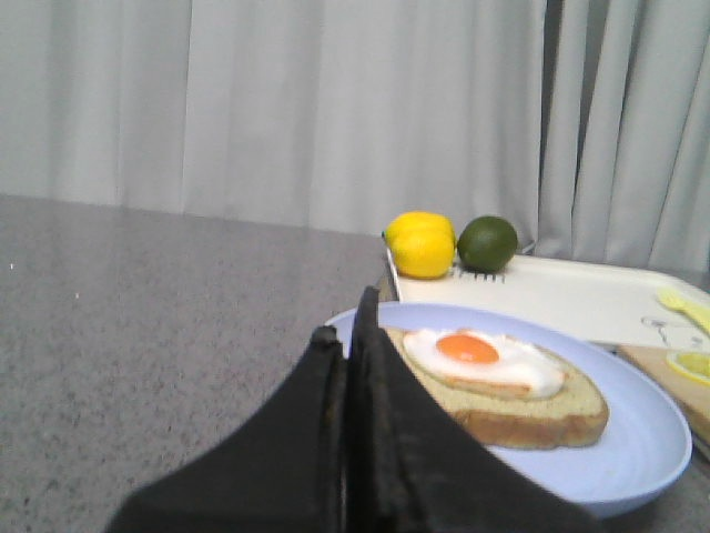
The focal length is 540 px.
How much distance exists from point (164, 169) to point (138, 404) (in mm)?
520

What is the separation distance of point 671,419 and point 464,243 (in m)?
0.352

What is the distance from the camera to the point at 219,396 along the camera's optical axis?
13.21 inches

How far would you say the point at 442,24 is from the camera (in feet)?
2.438

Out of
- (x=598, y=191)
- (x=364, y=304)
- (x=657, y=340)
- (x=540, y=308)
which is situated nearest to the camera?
(x=364, y=304)

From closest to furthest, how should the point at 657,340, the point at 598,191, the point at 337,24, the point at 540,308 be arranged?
the point at 657,340
the point at 540,308
the point at 337,24
the point at 598,191

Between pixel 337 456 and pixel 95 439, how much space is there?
0.845 ft

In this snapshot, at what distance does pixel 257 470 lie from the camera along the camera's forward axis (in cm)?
6.1

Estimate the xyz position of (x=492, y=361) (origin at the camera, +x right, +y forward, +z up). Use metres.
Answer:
(0.087, 0.348, -0.076)

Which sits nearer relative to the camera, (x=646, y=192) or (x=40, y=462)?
(x=40, y=462)

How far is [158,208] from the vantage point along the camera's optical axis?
31.18 inches

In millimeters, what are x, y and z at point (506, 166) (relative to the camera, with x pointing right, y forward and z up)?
(217, 786, 109)

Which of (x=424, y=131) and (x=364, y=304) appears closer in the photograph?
(x=364, y=304)

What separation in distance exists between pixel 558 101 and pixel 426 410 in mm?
766

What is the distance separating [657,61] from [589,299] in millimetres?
379

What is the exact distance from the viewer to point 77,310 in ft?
1.432

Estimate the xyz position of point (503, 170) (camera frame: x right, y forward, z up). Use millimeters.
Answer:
(213, 790, 103)

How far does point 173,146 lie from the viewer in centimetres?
76.8

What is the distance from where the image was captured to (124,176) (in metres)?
0.778

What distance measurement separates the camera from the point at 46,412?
0.301 metres

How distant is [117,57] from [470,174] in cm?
51.4

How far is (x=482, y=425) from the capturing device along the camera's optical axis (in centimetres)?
30.9

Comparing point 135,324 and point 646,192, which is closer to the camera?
point 135,324
